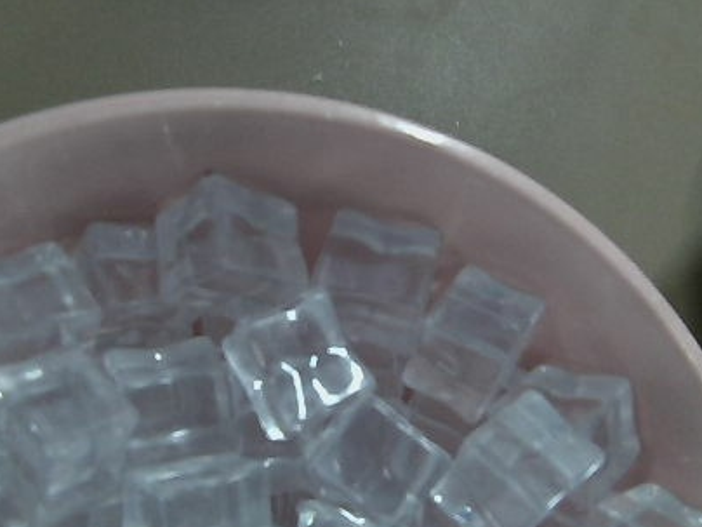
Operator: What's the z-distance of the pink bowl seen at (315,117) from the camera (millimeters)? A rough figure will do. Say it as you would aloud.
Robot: One hundred forty-one millimetres
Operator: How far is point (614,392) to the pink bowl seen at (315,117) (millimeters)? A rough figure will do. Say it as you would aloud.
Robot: Eighty-five millimetres
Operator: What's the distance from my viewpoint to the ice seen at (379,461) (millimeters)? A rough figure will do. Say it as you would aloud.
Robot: One hundred sixty-eight millimetres
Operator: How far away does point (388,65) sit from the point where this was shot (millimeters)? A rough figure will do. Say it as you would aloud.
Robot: Two hundred fifty-four millimetres
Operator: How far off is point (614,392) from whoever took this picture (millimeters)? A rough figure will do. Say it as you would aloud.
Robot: One hundred sixty-seven millimetres
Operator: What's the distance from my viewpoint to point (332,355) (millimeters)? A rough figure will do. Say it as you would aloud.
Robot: One hundred sixty-seven millimetres
